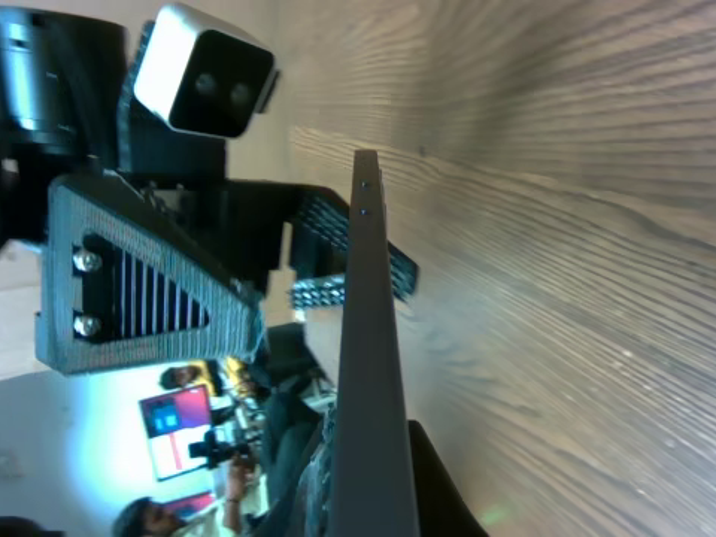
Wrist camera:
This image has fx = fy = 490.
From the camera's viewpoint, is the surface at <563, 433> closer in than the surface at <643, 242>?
No.
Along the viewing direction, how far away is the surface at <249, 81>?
Somewhere near 201 mm.
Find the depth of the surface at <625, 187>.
It's roughly 239 mm from the lens.
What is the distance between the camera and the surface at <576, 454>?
Its depth is about 305 mm.
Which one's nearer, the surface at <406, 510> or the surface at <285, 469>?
The surface at <406, 510> is closer.
